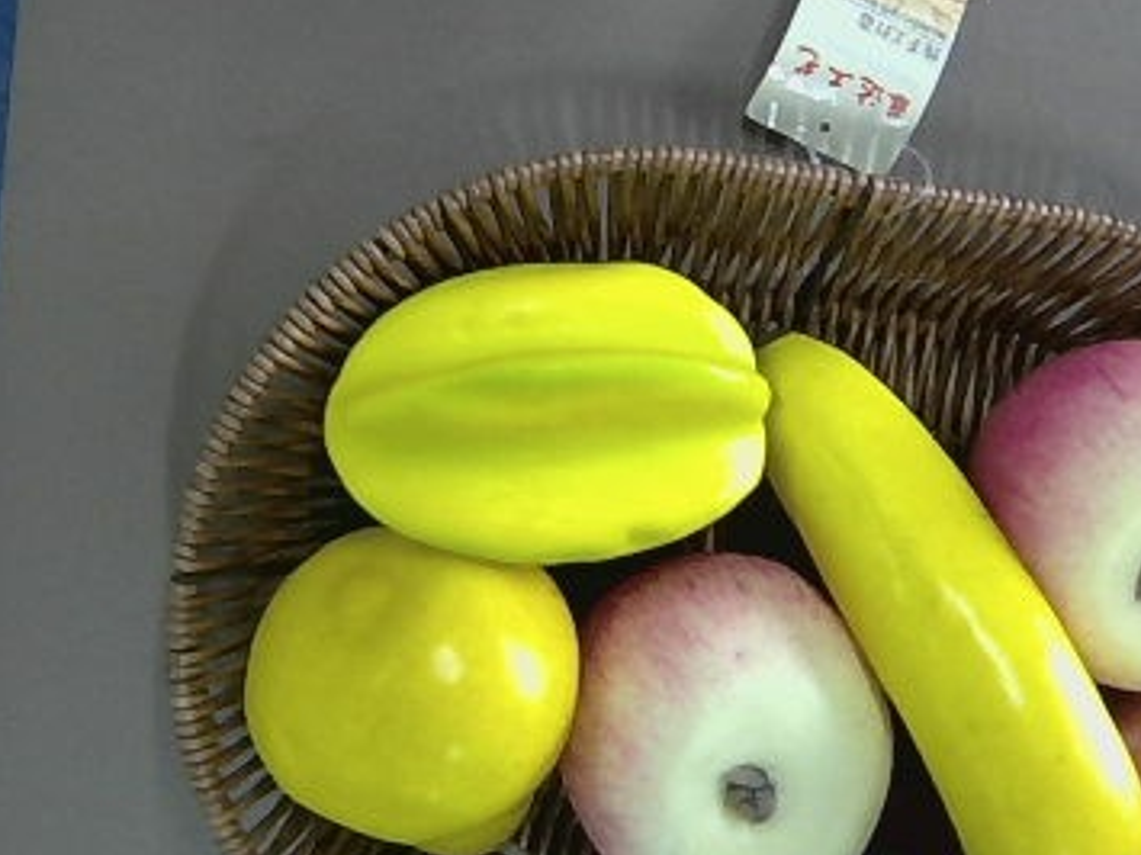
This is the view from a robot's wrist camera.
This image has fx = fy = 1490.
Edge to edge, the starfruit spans seven centimetres.
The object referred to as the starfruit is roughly ten centimetres long.
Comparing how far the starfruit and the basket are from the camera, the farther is the basket.
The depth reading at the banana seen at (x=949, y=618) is thirty-three centimetres.
